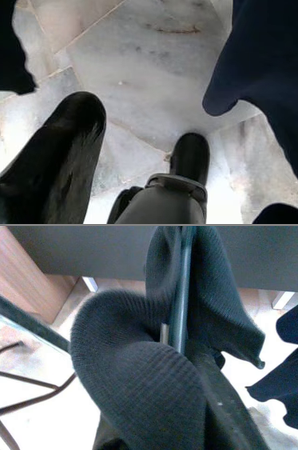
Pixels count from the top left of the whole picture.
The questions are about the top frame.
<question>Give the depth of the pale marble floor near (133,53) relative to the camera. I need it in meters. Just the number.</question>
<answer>0.634</answer>
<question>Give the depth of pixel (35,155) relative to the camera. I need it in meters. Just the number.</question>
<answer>0.067</answer>
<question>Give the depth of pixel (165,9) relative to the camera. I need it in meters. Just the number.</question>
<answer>0.615</answer>
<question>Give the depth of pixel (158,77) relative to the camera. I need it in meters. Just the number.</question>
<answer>0.629</answer>
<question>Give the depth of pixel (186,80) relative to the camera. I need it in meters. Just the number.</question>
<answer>0.621</answer>
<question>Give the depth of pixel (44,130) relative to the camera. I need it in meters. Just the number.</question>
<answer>0.076</answer>
